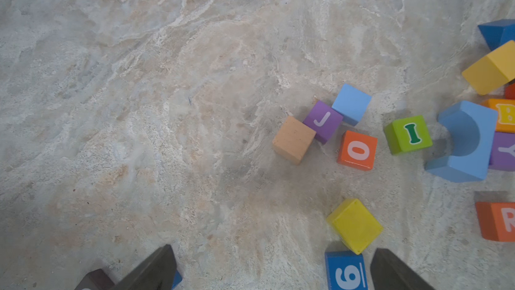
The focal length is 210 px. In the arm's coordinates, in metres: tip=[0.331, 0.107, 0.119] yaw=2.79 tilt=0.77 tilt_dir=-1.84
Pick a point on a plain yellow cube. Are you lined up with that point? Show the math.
Plain yellow cube: at (507, 62)
Going straight down, the gripper lands at: (281, 232)
Gap right in the picture ≈ 0.210 m
Gap up in the picture ≈ 0.142 m
Picture right, in the arm's axes = (cos(yaw), sin(yaw)) = (cos(2.79), sin(2.79)) = (-0.939, 0.344)
Picture up, in the arm's axes = (-sin(yaw), cos(yaw)) = (-0.344, -0.939)
Move = gap right * picture right + gap up * picture up = 0.210 * (-0.939, 0.344) + 0.142 * (-0.344, -0.939) = (-0.246, -0.061) m
Target = tip + move = (0.331, 0.107) + (-0.246, -0.061) = (0.085, 0.046) m
Length of the move = sqrt((-0.246)^2 + (-0.061)^2) = 0.253 m
Lined up (within 0.02 m)? 0.253 >= 0.02, so no
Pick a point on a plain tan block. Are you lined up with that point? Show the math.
Plain tan block: at (294, 139)
Going straight down, the gripper lands at: (281, 232)
Gap right in the picture ≈ 0.014 m
Gap up in the picture ≈ 0.076 m
Picture right, in the arm's axes = (cos(yaw), sin(yaw)) = (cos(2.79), sin(2.79)) = (-0.939, 0.344)
Picture up, in the arm's axes = (-sin(yaw), cos(yaw)) = (-0.344, -0.939)
Move = gap right * picture right + gap up * picture up = 0.014 * (-0.939, 0.344) + 0.076 * (-0.344, -0.939) = (-0.039, -0.067) m
Target = tip + move = (0.331, 0.107) + (-0.039, -0.067) = (0.292, 0.040) m
Length of the move = sqrt((-0.039)^2 + (-0.067)^2) = 0.078 m
Lined up (within 0.02 m)? 0.078 >= 0.02, so no
